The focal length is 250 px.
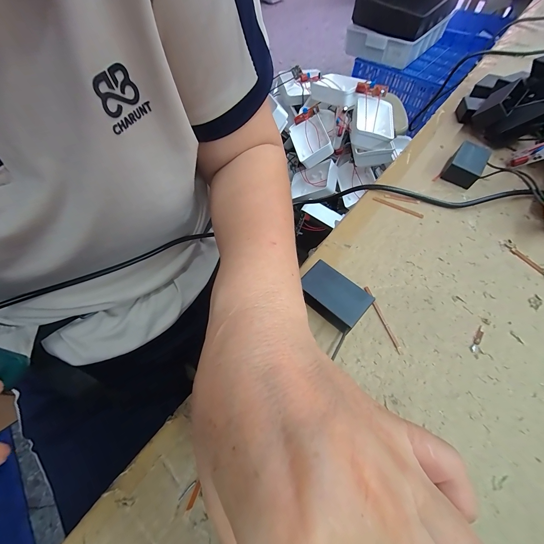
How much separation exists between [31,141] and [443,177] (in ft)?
1.080

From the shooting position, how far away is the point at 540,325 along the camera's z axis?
0.181 meters

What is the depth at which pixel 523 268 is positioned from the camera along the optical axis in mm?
206

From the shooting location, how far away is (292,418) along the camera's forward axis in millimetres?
81

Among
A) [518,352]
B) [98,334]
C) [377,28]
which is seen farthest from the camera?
[377,28]

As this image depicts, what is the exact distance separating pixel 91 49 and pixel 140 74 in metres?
0.024

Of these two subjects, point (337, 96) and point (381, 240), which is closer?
point (381, 240)

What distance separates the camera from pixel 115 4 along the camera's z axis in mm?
118

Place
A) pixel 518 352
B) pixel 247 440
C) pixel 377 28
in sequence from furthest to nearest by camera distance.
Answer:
pixel 377 28 → pixel 518 352 → pixel 247 440

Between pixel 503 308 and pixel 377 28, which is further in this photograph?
pixel 377 28

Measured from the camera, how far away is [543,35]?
19.23 inches

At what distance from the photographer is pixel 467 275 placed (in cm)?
20.1

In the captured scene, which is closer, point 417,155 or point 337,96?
point 417,155

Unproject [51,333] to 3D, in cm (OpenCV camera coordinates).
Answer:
(-21.7, 6.1, 24.9)

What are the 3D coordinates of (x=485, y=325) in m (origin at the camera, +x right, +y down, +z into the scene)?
(0.153, 0.039, 0.181)

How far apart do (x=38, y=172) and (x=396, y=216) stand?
26.2cm

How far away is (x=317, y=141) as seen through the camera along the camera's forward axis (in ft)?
1.412

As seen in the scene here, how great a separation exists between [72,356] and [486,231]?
0.410m

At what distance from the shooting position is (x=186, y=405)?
0.510 ft

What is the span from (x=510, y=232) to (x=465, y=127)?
0.165m

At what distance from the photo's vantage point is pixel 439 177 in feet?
0.843

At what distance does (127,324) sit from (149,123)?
0.194m

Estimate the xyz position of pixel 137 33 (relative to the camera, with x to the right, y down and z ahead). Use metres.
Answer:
(-0.068, -0.120, 0.127)
